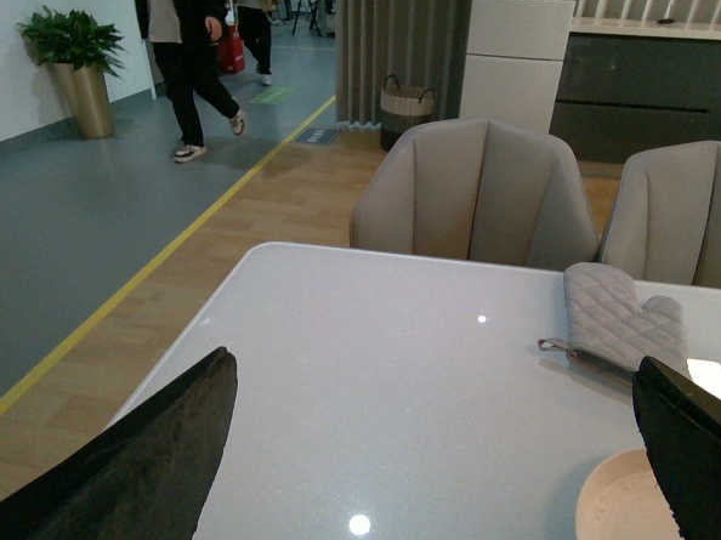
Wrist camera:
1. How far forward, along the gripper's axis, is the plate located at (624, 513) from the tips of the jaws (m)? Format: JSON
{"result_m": 0.182}
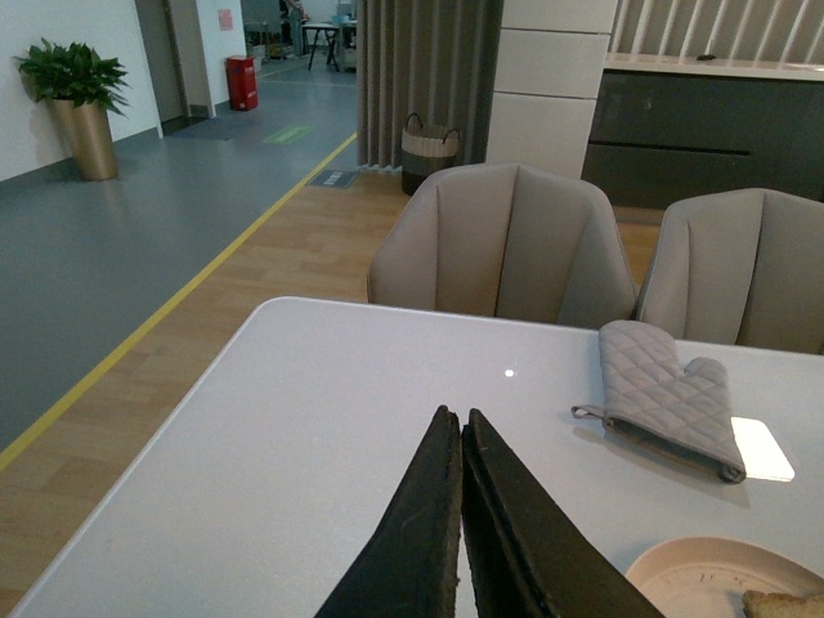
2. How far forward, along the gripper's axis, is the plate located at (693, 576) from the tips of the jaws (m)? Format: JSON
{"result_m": 0.186}
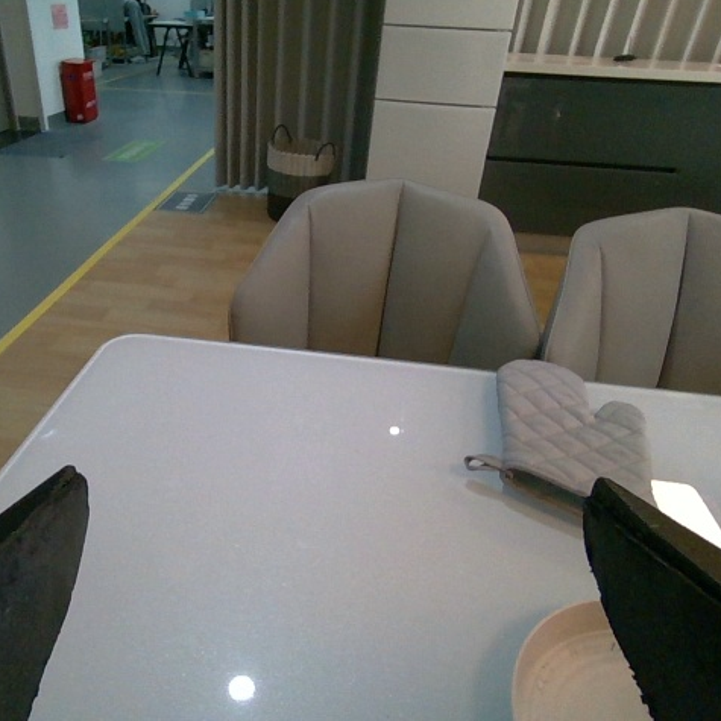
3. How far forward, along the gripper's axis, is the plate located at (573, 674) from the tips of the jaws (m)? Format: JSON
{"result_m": 0.181}
